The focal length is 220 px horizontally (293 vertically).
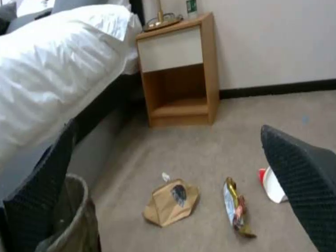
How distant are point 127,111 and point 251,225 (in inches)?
44.87

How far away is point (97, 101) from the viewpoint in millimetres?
1024

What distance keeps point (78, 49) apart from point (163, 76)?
705 millimetres

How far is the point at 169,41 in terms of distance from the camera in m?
1.152

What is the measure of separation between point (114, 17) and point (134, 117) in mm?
672

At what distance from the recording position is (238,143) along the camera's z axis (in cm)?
105.5

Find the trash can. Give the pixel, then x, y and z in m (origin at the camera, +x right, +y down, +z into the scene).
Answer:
(68, 233), at (-0.192, 0.156, 0.404)

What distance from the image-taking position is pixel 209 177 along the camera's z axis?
0.905 meters

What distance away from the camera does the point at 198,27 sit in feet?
3.550

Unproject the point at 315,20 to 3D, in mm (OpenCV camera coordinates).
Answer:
(767, -412, 1199)

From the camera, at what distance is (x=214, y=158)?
995 millimetres

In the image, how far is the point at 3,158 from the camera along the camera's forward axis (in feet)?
1.971

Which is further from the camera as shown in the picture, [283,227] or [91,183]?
[91,183]

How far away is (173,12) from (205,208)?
0.991 metres

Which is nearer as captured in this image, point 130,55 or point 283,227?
point 283,227

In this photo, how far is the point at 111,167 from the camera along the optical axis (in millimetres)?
1111

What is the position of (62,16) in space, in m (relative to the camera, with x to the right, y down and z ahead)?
(-0.498, -0.391, 1.013)

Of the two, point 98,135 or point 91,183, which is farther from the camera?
point 98,135
